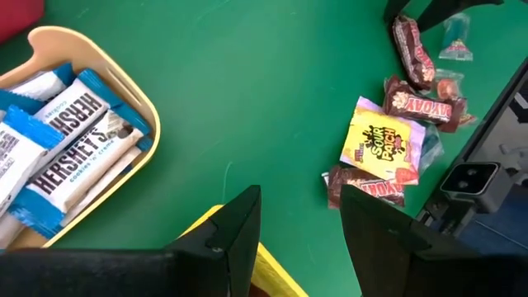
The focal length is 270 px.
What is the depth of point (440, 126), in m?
0.295
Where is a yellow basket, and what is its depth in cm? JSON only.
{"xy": [272, 279], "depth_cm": 19.1}
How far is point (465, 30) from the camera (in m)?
0.320
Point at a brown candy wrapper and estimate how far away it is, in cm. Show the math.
Pixel: (418, 65)
Opposite edges: (401, 57), (424, 49)
Span in the image = √((424 - 401)² + (57 - 49)²) = 24 px
True span ≈ 2.6 cm
Depth = focal length · true span / span in the image = 270 · 2.6 / 24 = 29.2 cm
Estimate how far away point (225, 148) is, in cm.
24.1
